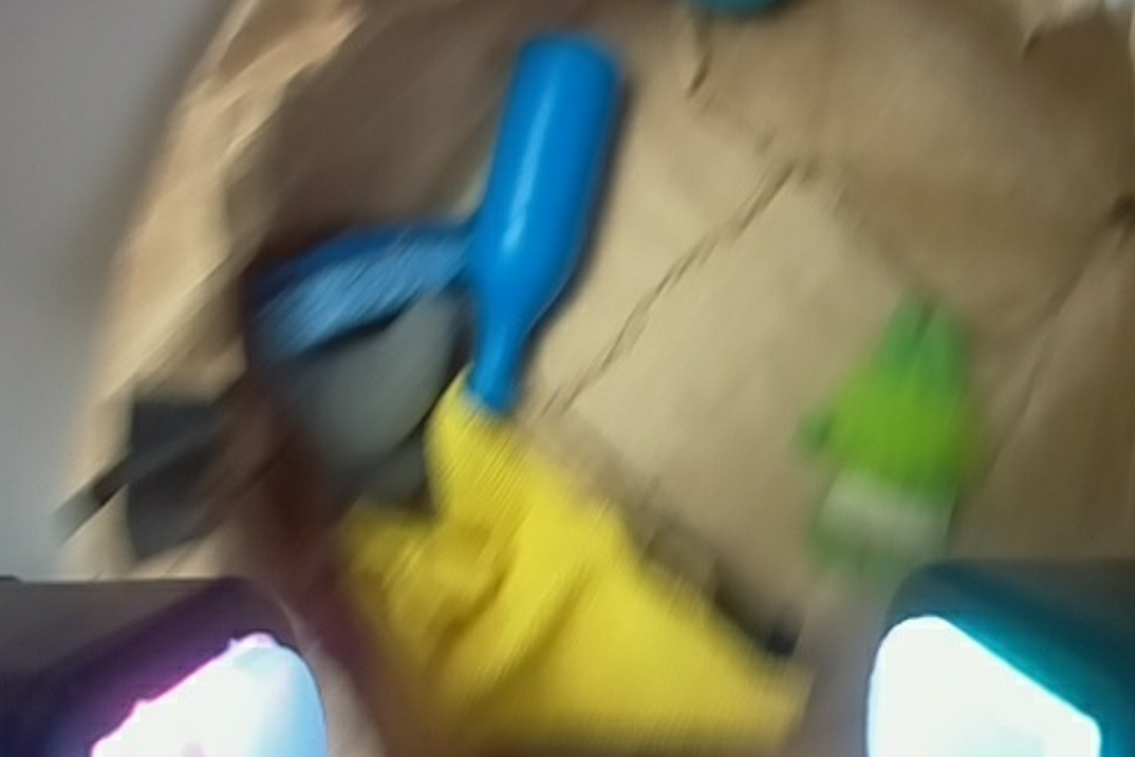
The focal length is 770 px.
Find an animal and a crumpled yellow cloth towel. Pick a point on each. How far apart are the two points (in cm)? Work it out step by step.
Animal: pixel (898, 432), depth ≈ 19.9 cm
Crumpled yellow cloth towel: pixel (539, 595), depth ≈ 22.0 cm
Gap across the image ≈ 10.6 cm
Depth gap = 22.0 - 19.9 = 2.1 cm
Total distance = √(gap across the image² + depth gap²) = √(10.6² + 2.1²) = 10.8 cm
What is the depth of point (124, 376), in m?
0.161
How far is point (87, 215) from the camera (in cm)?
27.3
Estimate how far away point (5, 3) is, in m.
0.250
